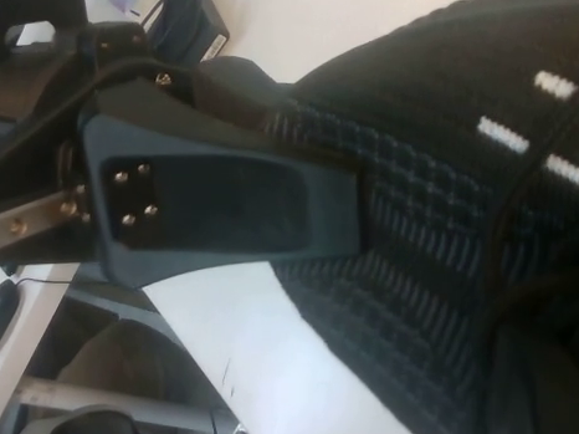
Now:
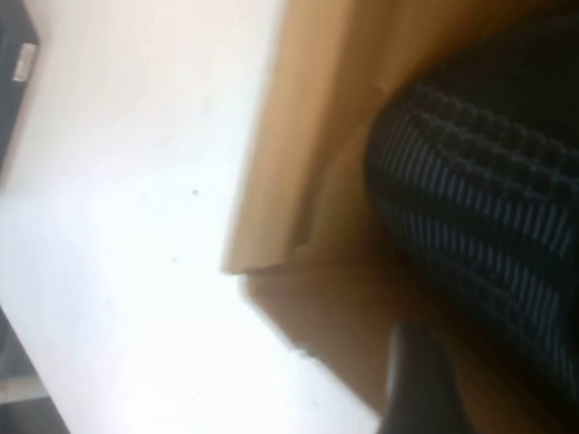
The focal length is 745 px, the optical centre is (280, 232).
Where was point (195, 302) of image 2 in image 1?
hidden
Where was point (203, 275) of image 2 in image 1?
hidden
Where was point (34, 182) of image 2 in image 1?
hidden
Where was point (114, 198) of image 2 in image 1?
hidden
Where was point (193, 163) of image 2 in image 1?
hidden
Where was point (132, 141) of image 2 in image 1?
hidden
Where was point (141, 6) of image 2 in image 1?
out of view
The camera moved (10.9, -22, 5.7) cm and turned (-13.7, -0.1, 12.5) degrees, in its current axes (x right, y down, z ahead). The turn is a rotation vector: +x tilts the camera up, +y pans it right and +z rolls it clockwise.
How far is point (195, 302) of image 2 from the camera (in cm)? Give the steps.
In image 1: hidden, so can't triangulate
Depth ≈ 51.0 cm
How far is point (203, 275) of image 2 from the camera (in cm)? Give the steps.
In image 1: hidden, so can't triangulate
Depth ≈ 50.1 cm
